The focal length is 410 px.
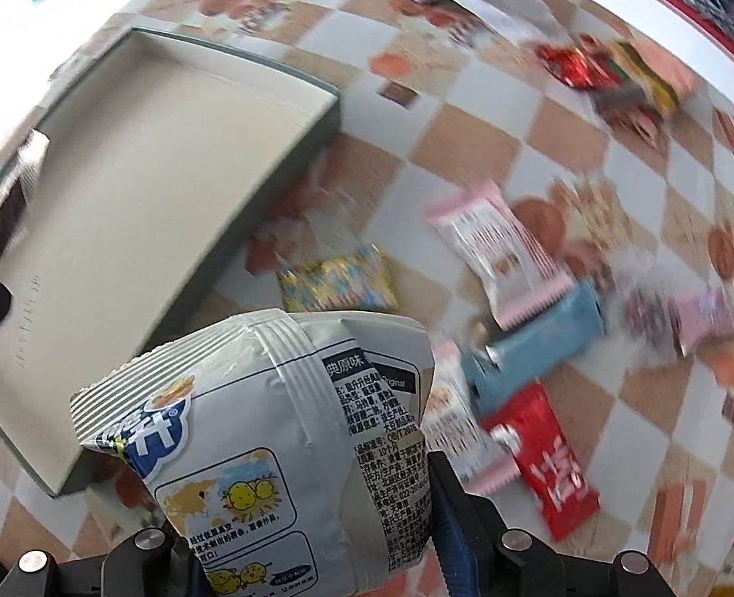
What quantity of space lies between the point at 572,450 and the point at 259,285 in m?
0.201

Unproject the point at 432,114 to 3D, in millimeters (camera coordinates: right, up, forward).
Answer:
(47, 130, 268)

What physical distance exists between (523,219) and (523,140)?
0.219 feet

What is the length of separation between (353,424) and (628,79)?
39.3 centimetres

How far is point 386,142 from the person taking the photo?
25.8 cm

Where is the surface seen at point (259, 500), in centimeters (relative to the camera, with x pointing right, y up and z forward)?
(-2.0, -3.8, 7.0)

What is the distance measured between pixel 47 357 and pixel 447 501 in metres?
0.253

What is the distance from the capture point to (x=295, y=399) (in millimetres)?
79

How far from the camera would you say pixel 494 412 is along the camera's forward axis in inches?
8.16

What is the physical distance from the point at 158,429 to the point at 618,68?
0.431 meters

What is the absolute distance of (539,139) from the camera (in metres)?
0.269

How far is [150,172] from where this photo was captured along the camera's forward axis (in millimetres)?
242

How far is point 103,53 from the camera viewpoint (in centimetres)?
23.8

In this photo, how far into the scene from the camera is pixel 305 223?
240 mm

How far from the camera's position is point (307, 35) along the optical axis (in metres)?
0.287

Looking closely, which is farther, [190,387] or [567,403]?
[567,403]

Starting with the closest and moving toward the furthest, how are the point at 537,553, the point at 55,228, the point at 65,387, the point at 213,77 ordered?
the point at 537,553 < the point at 65,387 < the point at 55,228 < the point at 213,77

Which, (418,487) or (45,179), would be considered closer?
(418,487)

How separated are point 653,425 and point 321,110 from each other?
286mm

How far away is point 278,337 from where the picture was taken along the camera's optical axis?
8.8 cm

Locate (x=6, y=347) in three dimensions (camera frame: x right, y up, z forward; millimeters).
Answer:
(-247, -24, 203)

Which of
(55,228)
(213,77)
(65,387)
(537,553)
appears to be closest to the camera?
(537,553)

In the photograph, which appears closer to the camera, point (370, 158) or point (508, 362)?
point (508, 362)
